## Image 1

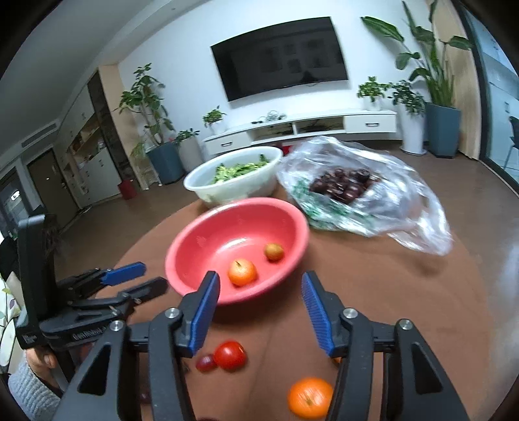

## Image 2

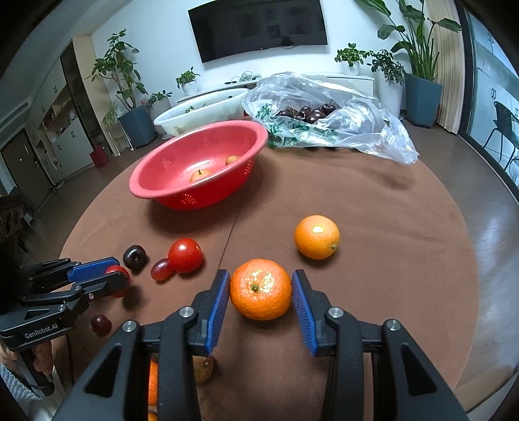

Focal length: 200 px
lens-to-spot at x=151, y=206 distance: 27.0 cm.
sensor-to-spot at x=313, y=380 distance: 9.9 cm.
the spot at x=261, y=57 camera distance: 154.2 cm.
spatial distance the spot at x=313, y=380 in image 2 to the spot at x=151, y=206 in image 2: 29.4 cm.
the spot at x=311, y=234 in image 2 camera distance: 14.8 cm.
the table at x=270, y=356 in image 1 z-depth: 17.2 cm.
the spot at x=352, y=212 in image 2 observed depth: 19.3 cm.
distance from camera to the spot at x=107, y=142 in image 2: 210.9 cm.
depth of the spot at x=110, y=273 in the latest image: 13.2 cm.
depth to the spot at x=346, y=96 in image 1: 162.2 cm.
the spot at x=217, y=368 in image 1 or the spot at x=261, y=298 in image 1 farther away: The spot at x=261, y=298 in image 1.
